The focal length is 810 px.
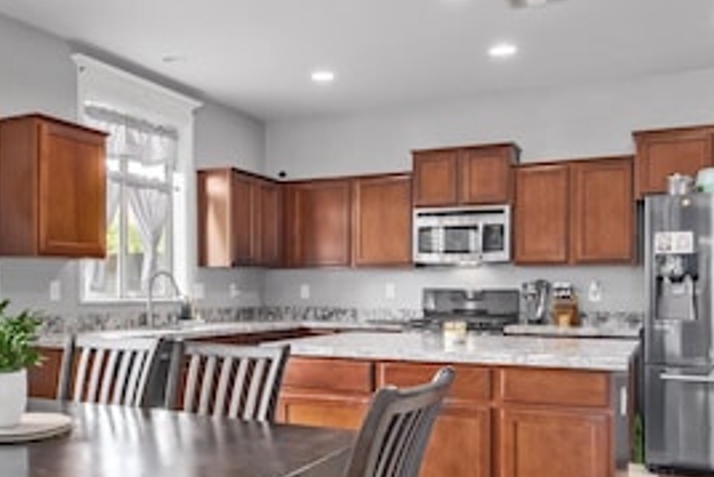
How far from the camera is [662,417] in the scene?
5432 millimetres

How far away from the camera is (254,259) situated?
6801 mm

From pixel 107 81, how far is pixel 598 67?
3.45m

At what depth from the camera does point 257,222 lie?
6.81 meters

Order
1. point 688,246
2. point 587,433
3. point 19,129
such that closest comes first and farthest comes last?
point 587,433 → point 19,129 → point 688,246

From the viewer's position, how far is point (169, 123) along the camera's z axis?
6.22m

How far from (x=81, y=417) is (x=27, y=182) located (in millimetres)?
2232

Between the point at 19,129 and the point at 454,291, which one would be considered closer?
the point at 19,129

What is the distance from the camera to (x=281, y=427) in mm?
2290

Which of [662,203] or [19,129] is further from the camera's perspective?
[662,203]

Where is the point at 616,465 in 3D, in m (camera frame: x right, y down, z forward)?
(1.05, 0.95, 3.55)

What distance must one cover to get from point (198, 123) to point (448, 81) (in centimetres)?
198

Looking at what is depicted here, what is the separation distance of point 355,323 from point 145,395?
4406 mm

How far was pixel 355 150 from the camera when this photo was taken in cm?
742

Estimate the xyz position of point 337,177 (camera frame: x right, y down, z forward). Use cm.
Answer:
(-22, -54, 738)

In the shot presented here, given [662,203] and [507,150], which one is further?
[507,150]

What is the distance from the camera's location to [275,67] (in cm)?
581

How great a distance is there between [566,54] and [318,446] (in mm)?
4400

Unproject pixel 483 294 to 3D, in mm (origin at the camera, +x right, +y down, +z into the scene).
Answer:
(984, 471, 6870)

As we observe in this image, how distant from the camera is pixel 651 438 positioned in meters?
5.47

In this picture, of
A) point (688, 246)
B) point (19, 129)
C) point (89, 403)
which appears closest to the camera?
point (89, 403)

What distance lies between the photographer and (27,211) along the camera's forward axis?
13.8 ft

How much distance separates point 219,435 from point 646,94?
5.32 metres
